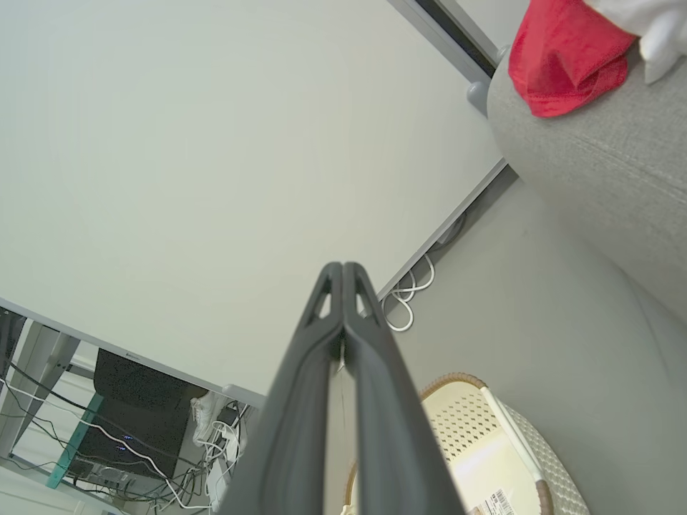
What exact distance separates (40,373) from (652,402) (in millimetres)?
1582

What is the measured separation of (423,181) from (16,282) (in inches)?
36.33

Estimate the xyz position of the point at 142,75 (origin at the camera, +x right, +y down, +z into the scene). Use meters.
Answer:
(-0.346, -0.313, 0.590)

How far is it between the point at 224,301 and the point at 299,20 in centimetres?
60.9

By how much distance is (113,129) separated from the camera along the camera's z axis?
62.6cm

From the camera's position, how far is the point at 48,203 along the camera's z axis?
2.222 feet

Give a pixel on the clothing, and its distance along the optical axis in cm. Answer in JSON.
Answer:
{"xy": [570, 57], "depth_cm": 23.0}

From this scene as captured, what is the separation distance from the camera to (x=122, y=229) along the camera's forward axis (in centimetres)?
72.2

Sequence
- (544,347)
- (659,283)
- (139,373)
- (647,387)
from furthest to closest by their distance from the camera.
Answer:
(139,373), (544,347), (647,387), (659,283)

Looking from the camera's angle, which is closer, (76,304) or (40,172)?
(40,172)

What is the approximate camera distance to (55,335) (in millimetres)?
1106

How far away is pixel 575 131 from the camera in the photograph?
267 mm

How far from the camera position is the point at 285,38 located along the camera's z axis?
1.932ft

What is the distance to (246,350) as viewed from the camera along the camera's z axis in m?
0.93

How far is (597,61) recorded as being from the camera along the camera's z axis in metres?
0.22

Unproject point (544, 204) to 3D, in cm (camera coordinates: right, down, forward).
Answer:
(40.4, -10.6, 69.8)

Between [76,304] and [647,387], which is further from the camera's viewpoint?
[76,304]

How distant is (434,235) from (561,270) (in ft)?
0.94
